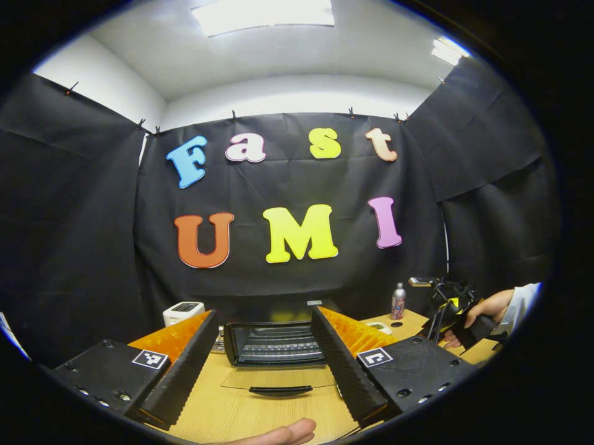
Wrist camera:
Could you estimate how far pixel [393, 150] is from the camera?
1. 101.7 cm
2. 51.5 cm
1. 101.7 cm
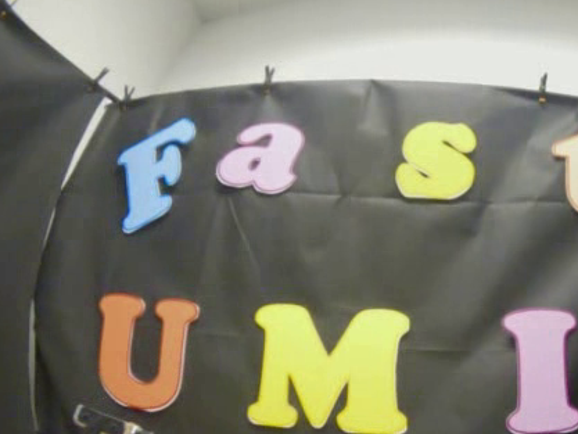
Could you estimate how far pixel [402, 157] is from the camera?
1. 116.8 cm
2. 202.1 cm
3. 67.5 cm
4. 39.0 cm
1. 116.8 cm
